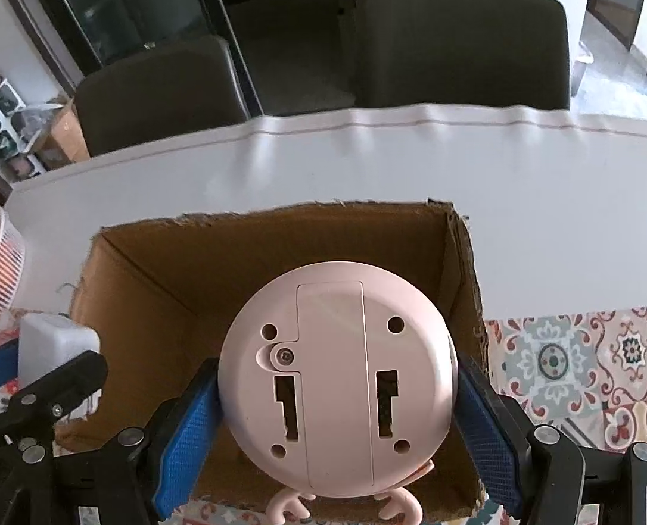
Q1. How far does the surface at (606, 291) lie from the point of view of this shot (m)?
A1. Around 0.276m.

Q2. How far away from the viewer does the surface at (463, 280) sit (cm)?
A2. Around 16.6cm.

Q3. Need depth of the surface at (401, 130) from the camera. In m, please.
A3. Around 0.425m.

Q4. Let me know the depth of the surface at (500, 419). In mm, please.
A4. Around 76mm.

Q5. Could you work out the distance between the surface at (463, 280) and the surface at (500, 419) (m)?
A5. Around 0.098m.

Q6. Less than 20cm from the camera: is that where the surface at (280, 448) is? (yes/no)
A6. Yes.

